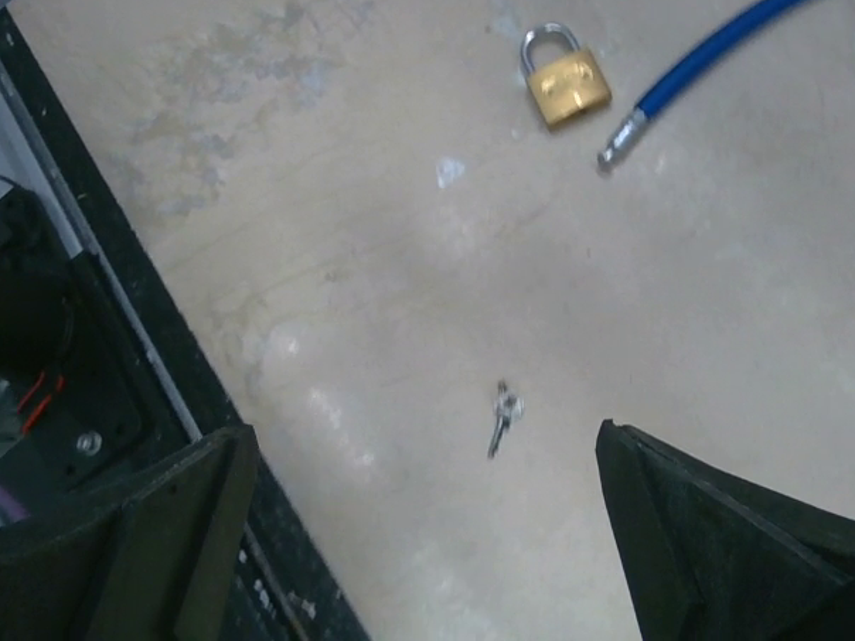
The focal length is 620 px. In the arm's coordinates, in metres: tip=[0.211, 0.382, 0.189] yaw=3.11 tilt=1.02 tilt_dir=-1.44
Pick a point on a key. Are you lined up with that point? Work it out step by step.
Key: at (510, 408)
Going straight down, the gripper lands at: (519, 422)
Error right in the image ≈ -0.004 m
Error up in the image ≈ 0.007 m
Image right, in the arm's axes = (cos(yaw), sin(yaw)) = (cos(3.11), sin(3.11)) = (-1.000, 0.032)
Image up, in the arm's axes = (-sin(yaw), cos(yaw)) = (-0.032, -1.000)
Move = error right · image right + error up · image up = -0.004 · (-1.000, 0.032) + 0.007 · (-0.032, -1.000) = (0.004, -0.007) m
Target = tip + move = (0.211, 0.382) + (0.004, -0.007) = (0.215, 0.375) m
Distance to move = √(0.004² + (-0.007)²) = 0.008 m
Lined up (within 0.02 m)? 0.008 < 0.02, so yes
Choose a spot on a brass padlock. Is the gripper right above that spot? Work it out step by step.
Brass padlock: at (568, 85)
Going straight down, the gripper lands at: (519, 422)
Error right in the image ≈ 0.033 m
Error up in the image ≈ 0.174 m
Image right, in the arm's axes = (cos(yaw), sin(yaw)) = (cos(3.11), sin(3.11)) = (-1.000, 0.032)
Image up, in the arm's axes = (-sin(yaw), cos(yaw)) = (-0.032, -1.000)
Move = error right · image right + error up · image up = 0.033 · (-1.000, 0.032) + 0.174 · (-0.032, -1.000) = (-0.039, -0.173) m
Target = tip + move = (0.211, 0.382) + (-0.039, -0.173) = (0.172, 0.209) m
Distance to move = √((-0.039)² + (-0.173)²) = 0.177 m
Lined up (within 0.02 m)? 0.177 ≥ 0.02, so no
